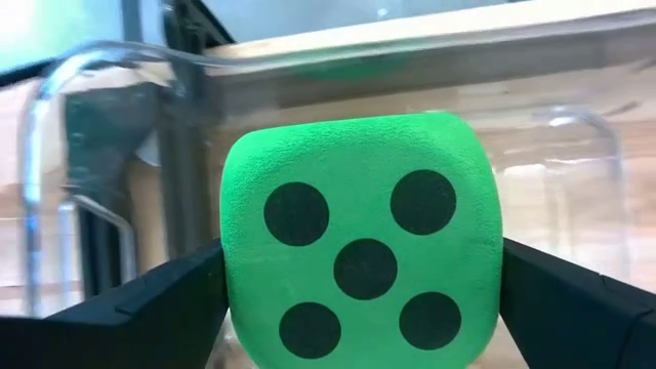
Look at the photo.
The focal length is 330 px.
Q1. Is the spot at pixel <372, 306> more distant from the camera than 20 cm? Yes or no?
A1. No.

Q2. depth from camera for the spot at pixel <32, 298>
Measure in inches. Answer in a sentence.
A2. The spot at pixel <32, 298> is at a depth of 9 in.

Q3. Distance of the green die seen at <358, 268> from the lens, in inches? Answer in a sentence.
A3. Relative to the camera, the green die seen at <358, 268> sits at a depth of 3 in.

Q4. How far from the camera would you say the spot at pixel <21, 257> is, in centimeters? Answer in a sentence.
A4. The range from the camera to the spot at pixel <21, 257> is 22 cm.

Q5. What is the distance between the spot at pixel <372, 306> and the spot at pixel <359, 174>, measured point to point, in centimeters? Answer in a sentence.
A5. As the crow flies, the spot at pixel <372, 306> to the spot at pixel <359, 174> is 4 cm.

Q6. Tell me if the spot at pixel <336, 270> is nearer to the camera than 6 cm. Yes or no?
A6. No.

